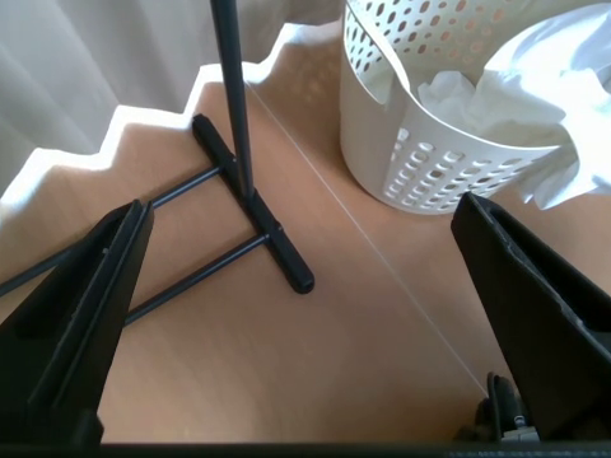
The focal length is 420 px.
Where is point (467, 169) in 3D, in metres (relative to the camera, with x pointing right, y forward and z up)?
(0.215, 0.581, 0.080)

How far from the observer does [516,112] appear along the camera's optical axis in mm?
559

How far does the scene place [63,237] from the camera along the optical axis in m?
0.75

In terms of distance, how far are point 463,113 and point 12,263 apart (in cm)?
82.4

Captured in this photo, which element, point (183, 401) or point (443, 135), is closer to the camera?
point (443, 135)

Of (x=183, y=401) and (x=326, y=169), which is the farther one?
(x=326, y=169)

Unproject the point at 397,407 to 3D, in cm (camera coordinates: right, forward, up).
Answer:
(14.9, 70.2, -29.3)

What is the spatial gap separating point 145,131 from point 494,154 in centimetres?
64.7

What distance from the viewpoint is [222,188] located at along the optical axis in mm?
807

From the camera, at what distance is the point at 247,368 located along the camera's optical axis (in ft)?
2.31

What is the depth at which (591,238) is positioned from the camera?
836mm

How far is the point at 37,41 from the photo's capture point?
1.901 feet

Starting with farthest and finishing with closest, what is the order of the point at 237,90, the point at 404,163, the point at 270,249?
1. the point at 270,249
2. the point at 404,163
3. the point at 237,90

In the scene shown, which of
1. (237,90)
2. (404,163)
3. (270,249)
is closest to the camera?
(237,90)

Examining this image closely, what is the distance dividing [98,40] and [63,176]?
28.4 centimetres

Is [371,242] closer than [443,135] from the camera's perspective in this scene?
No

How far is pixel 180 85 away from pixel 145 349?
0.51 metres

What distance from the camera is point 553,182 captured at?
1.855 ft

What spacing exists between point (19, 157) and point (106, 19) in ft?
1.03

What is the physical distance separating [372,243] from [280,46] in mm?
487

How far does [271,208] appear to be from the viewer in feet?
2.64

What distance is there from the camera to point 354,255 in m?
0.79

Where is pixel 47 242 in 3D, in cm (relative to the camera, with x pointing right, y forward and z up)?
(-48.4, 74.7, -2.4)
